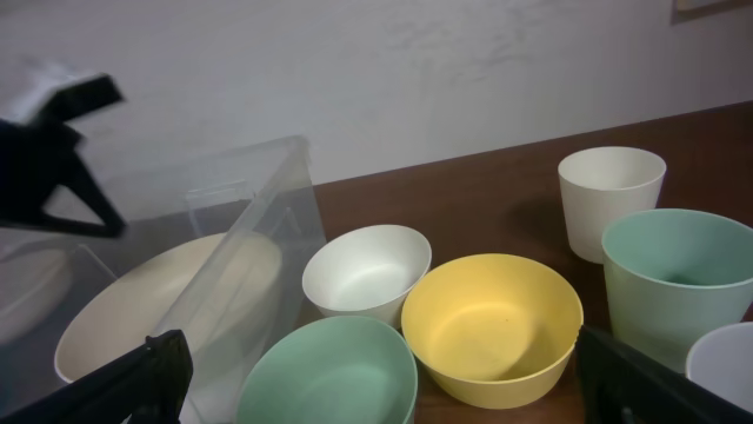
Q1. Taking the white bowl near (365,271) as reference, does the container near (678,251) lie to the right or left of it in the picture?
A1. right

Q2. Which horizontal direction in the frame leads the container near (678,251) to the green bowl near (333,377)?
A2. left

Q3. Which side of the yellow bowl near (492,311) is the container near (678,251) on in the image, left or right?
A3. right

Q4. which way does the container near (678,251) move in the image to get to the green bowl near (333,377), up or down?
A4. down

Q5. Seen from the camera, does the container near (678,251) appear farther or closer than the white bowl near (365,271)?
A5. closer

